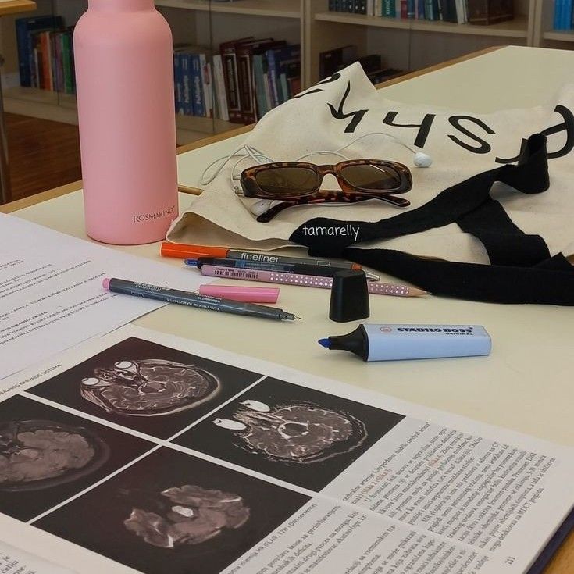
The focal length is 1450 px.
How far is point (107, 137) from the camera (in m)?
1.014
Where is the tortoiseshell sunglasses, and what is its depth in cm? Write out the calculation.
Pixel: (313, 175)
Edges: (241, 186), (411, 180)
Span in the image = √((411 - 241)² + (186 - 180)²) = 170 px
Physical span ≈ 12.8 cm
Distance from the camera = focal length × physical span / span in the image = 1450 × 12.8 / 170 = 109.2 cm
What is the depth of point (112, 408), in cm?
83.1
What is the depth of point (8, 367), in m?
0.874
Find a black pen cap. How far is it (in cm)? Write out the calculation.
Pixel: (349, 296)
Edges: (345, 322), (352, 269)
Span in the image = √((352 - 345)² + (322 - 269)²) = 53 px
Physical span ≈ 3.4 cm
Distance from the camera = focal length × physical span / span in the image = 1450 × 3.4 / 53 = 93.0 cm
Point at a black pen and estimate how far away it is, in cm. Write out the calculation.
Pixel: (194, 300)
Edges: (102, 283), (299, 317)
Span in the image = √((299 - 102)² + (317 - 283)²) = 200 px
Physical span ≈ 13.2 cm
Distance from the camera = focal length × physical span / span in the image = 1450 × 13.2 / 200 = 95.7 cm
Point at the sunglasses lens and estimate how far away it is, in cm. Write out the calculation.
Pixel: (372, 177)
Edges: (340, 173), (400, 181)
Span in the image = √((400 - 340)² + (181 - 173)²) = 61 px
Physical span ≈ 4.5 cm
Distance from the camera = focal length × physical span / span in the image = 1450 × 4.5 / 61 = 107.0 cm
